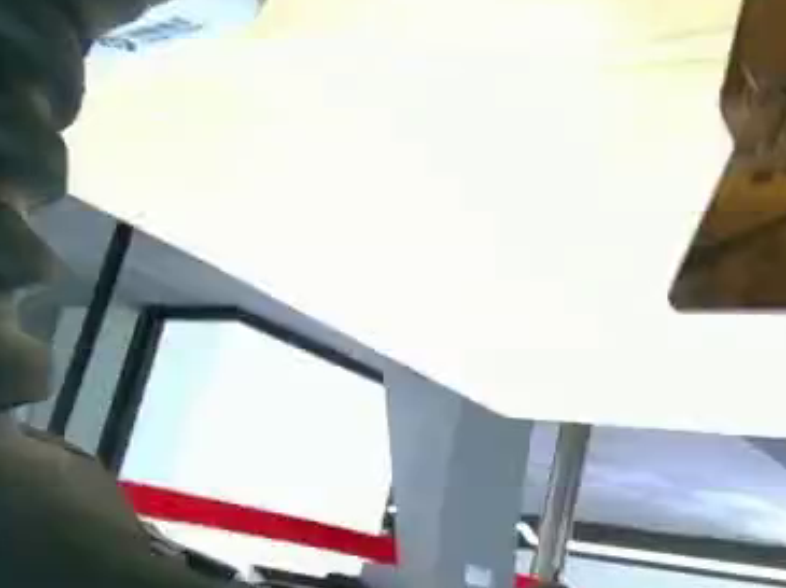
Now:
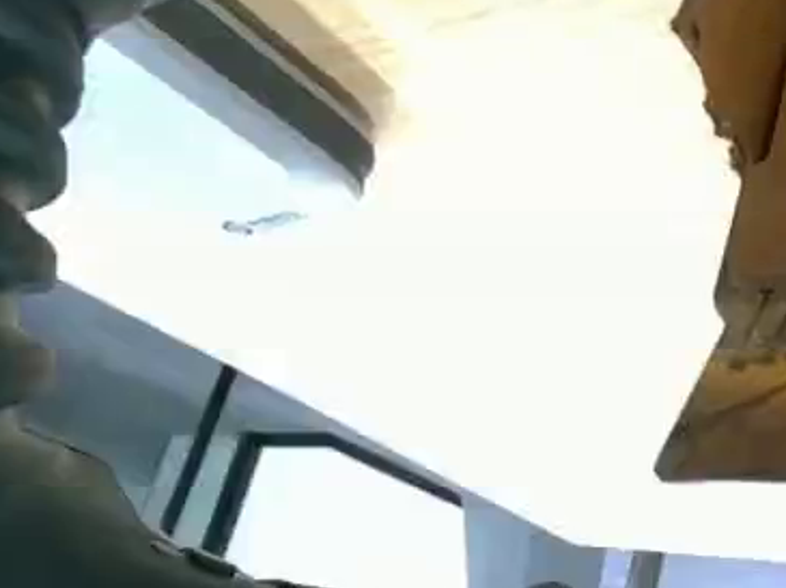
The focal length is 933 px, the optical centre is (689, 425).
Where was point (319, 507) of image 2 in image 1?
[229, 391]
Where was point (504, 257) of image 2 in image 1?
[436, 90]
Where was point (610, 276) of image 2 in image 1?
[557, 115]
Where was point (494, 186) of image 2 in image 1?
[424, 0]
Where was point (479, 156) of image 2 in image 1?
out of view
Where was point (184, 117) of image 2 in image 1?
out of view
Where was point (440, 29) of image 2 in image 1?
out of view
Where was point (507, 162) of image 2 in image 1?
out of view
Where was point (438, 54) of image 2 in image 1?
out of view
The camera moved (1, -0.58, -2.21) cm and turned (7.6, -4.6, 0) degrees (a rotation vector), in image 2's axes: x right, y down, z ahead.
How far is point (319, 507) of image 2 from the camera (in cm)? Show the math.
In image 1: (229, 391)
Lens distortion: small
Corrected for the turn = (229, 391) rotated by (-7.6, 4.6, 0) degrees = (317, 514)
Parallax in y = 514 − 507 = 7 px, too small to triangulate
Depth by eye ≈ 331.9 cm
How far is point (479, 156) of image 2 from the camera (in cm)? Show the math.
In image 1: out of view, so can't triangulate
Depth by eye ≈ 26.7 cm
